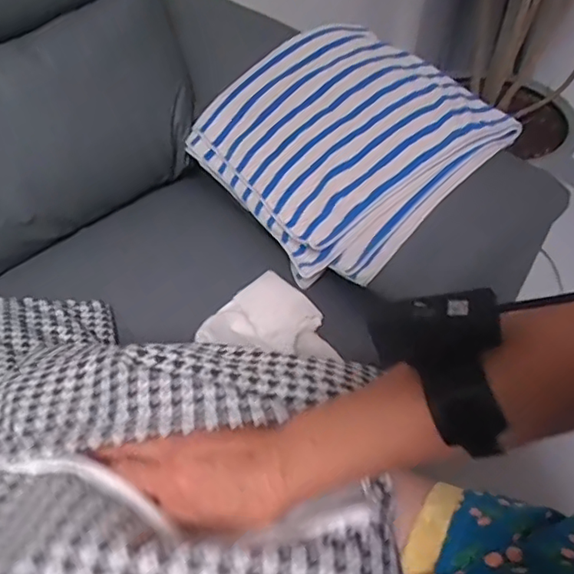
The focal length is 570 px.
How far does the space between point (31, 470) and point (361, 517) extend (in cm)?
22.3

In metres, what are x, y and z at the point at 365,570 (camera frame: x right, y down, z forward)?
(0.045, 0.164, 0.329)

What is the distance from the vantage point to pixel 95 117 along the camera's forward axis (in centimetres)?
73.0

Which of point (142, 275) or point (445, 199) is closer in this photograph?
point (445, 199)

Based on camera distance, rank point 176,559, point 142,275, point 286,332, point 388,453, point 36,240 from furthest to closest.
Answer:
point 142,275
point 36,240
point 286,332
point 388,453
point 176,559

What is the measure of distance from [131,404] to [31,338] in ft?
0.79

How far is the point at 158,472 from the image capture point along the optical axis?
14.74 inches

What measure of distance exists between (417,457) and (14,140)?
589mm

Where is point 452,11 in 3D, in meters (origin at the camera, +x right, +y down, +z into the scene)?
(0.353, -0.587, 1.216)

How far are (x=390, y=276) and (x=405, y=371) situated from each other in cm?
39.8

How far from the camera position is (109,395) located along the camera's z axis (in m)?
0.43

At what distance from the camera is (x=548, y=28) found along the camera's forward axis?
35.93 inches

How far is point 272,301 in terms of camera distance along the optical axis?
0.70 m

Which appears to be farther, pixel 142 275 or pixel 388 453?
pixel 142 275

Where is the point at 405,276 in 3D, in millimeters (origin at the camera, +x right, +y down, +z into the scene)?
(152, -13, 730)

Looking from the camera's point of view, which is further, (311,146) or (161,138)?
(161,138)

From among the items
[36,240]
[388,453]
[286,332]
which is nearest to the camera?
[388,453]

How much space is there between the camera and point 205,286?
3.058 feet

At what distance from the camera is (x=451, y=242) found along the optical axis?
2.383 feet

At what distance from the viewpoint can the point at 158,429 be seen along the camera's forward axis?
39.2 centimetres

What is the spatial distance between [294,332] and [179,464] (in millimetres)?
314

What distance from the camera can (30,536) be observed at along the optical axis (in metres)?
0.32

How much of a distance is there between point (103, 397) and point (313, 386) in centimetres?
16.4
